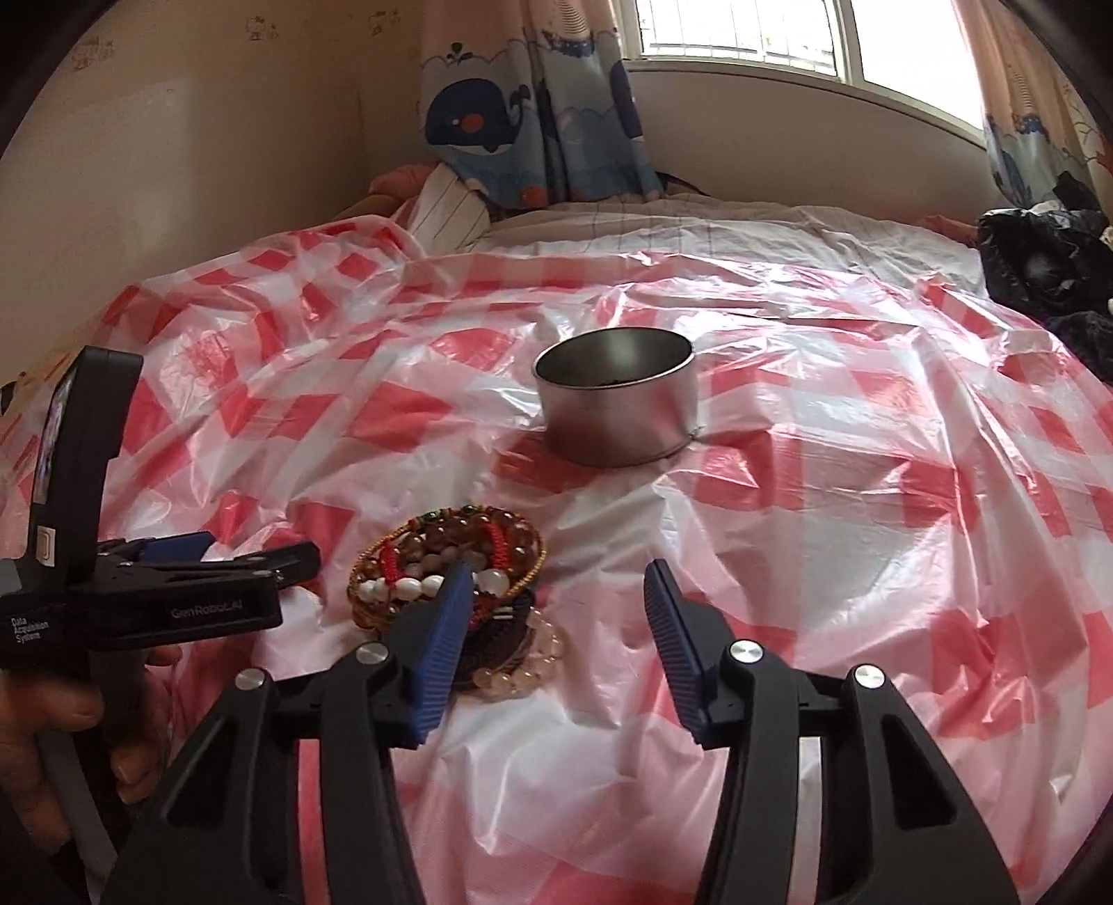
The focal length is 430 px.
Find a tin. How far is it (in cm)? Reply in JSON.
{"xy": [620, 411], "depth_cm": 21.7}
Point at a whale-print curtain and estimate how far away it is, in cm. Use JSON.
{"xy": [487, 126], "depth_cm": 76.4}
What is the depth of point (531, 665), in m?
0.142
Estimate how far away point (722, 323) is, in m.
0.358
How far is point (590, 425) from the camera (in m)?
0.227
